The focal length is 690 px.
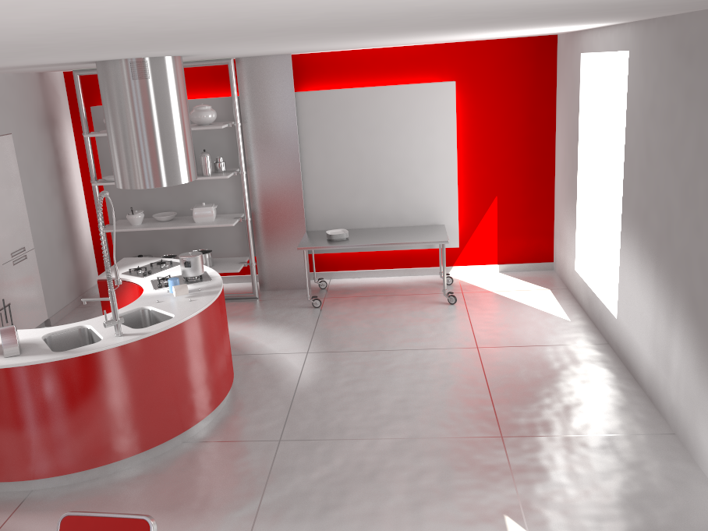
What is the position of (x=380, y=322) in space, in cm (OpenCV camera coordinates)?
(26, 56, 680)

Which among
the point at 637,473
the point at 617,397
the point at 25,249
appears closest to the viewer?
the point at 637,473

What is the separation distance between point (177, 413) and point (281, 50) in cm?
302

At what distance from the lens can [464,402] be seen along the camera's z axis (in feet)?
16.8

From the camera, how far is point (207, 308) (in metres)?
4.91

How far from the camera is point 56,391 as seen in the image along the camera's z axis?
4.16 m

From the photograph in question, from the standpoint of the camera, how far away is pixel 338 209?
25.4ft

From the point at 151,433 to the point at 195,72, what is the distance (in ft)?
15.0

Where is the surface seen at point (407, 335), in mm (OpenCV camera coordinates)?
(494, 651, 6428)

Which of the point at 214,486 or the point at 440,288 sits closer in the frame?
the point at 214,486

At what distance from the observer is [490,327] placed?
6.49 metres

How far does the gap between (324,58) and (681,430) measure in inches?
203

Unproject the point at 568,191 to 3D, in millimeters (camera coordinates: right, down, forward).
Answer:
(2209, -762, 7176)

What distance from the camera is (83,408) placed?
13.9ft

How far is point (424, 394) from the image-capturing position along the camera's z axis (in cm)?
529

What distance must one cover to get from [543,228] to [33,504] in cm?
590

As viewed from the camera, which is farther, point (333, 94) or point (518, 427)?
point (333, 94)

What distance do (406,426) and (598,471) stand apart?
1.28m

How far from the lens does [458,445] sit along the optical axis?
4557 millimetres

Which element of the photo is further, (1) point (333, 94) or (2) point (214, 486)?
(1) point (333, 94)

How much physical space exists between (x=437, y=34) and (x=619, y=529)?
3245 millimetres

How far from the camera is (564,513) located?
383 centimetres

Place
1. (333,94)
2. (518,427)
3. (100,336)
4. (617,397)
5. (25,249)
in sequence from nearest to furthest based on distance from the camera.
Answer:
(100,336) < (518,427) < (617,397) < (25,249) < (333,94)
